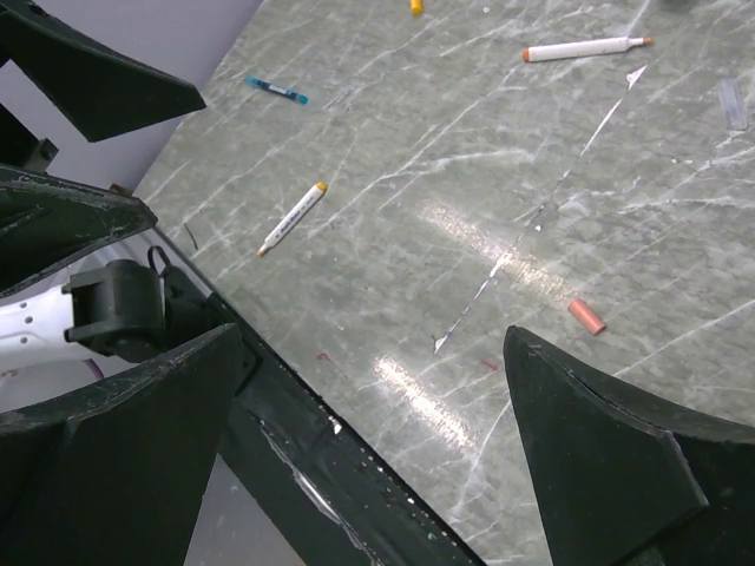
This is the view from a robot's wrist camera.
The gripper must shift which way to line up with the white pen at (313, 195), left or right?
Answer: Should be left.
How far forward until the jaws are level with the white pen at (313, 195)?
Answer: About 32.7 cm along the axis.
